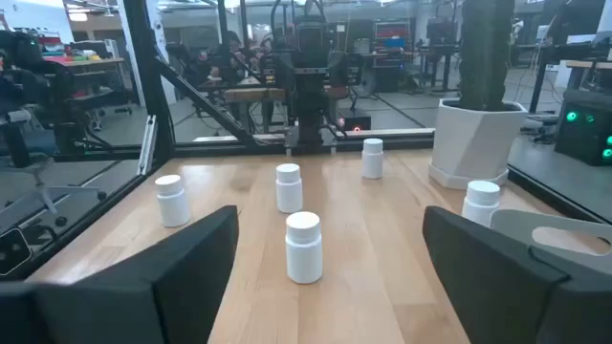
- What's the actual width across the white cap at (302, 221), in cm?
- ~3.4 cm
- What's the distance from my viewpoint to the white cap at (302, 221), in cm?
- ~33.2 cm
